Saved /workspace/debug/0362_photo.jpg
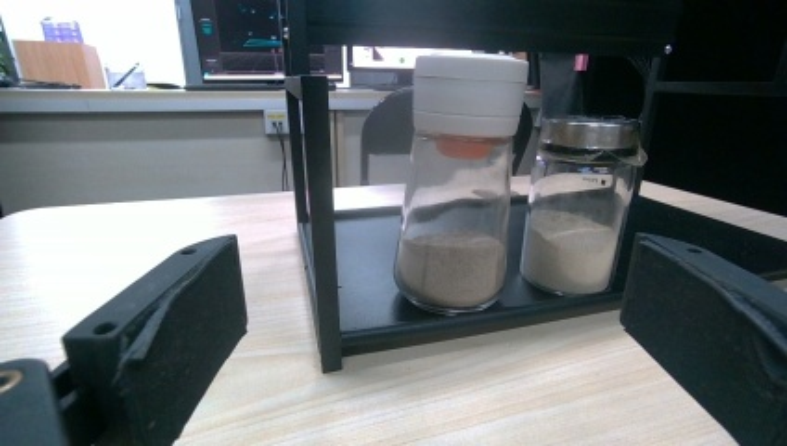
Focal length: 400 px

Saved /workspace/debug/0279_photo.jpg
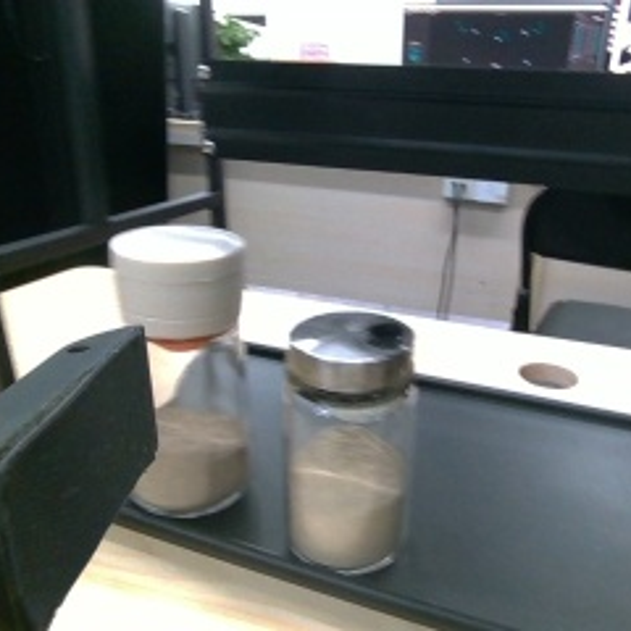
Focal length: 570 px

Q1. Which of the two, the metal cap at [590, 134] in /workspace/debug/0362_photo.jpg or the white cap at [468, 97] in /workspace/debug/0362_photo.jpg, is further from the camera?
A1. metal cap

